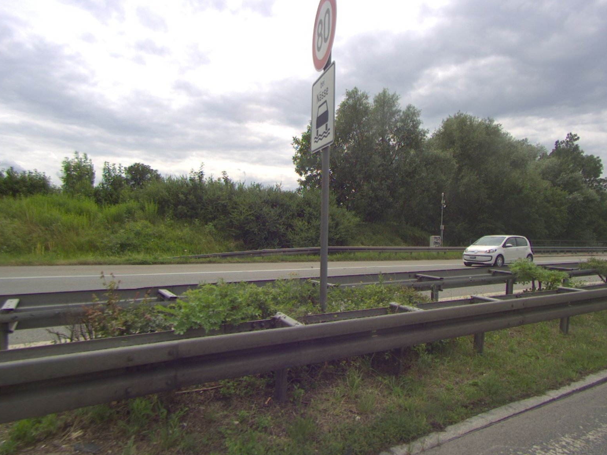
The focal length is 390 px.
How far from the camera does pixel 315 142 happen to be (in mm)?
4148

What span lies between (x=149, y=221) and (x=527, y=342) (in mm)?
19639

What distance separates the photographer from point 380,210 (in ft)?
111

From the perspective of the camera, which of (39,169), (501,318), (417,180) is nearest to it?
(501,318)

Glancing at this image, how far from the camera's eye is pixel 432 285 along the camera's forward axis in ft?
19.4

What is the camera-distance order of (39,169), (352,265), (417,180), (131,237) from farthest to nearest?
(417,180)
(39,169)
(131,237)
(352,265)

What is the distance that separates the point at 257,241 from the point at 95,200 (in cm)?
969

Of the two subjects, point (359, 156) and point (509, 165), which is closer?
point (359, 156)

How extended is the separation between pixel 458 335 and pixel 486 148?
41776 millimetres

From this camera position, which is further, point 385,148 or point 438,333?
point 385,148

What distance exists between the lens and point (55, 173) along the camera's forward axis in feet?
74.6

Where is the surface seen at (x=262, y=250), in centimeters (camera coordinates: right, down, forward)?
(-202, 110, 1887)

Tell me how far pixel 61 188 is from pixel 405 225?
27.2 metres

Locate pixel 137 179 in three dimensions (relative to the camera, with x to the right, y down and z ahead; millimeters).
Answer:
(-10091, -2784, 23055)

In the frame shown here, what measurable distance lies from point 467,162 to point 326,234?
22694 mm

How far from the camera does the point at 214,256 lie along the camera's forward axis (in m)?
17.1

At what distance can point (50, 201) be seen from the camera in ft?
63.0

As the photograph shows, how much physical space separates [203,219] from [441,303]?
67.7 ft

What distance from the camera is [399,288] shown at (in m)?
4.97

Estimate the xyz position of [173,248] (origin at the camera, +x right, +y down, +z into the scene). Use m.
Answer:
(-6.81, 1.08, 19.80)

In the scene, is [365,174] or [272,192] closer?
[272,192]

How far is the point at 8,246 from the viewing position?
1582 cm

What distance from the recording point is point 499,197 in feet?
126
